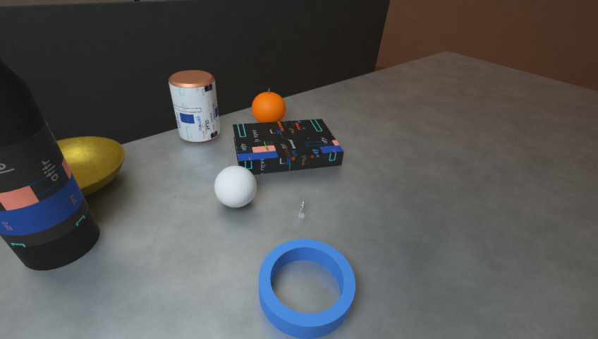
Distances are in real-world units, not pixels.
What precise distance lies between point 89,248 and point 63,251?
0.029 meters

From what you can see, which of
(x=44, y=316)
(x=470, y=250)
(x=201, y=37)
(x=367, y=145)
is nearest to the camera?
(x=44, y=316)

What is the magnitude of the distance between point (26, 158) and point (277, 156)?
0.293 m

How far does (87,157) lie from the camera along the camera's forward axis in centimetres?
46.1

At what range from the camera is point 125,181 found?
0.438 m

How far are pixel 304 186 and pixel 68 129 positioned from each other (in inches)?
25.84

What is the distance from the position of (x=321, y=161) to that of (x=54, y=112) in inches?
25.99

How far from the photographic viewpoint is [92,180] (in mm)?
430

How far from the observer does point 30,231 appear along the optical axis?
0.930 feet

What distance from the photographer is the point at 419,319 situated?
0.301m

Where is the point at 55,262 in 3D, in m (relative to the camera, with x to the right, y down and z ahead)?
(-0.260, 0.099, 0.314)

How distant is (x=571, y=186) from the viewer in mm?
505

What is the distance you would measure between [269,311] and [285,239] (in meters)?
0.105

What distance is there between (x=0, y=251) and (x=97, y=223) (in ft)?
0.310

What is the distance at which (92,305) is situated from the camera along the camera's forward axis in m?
0.290

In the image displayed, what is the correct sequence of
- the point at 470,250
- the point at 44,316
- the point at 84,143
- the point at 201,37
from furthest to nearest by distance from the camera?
1. the point at 201,37
2. the point at 84,143
3. the point at 470,250
4. the point at 44,316

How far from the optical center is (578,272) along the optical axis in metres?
0.360

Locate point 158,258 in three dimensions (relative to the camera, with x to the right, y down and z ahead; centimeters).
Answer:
(-16.2, 10.2, 33.8)

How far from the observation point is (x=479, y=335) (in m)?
0.292

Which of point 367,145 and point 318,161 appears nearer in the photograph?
point 318,161

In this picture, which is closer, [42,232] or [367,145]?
[42,232]

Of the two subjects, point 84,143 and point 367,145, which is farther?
point 367,145

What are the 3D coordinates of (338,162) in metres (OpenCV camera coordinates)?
(0.068, -0.013, 0.502)
